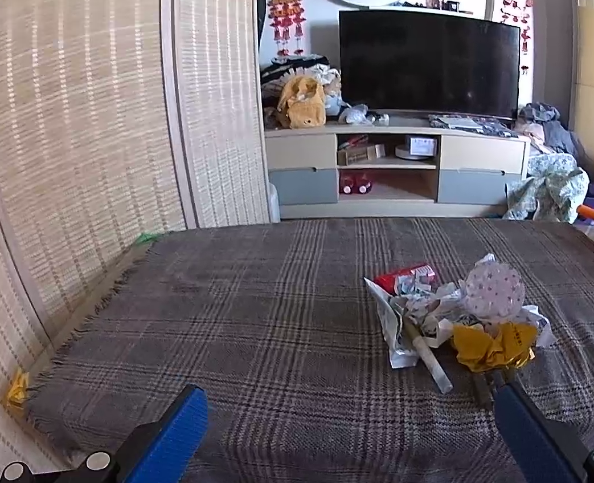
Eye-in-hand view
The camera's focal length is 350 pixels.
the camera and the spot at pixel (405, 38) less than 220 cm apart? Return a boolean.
true
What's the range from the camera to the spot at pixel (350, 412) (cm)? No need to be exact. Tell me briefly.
It's about 31 cm away.
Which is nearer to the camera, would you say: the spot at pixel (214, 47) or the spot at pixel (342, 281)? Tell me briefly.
The spot at pixel (342, 281) is closer.
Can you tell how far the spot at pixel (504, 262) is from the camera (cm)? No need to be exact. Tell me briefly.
Approximately 53 cm.
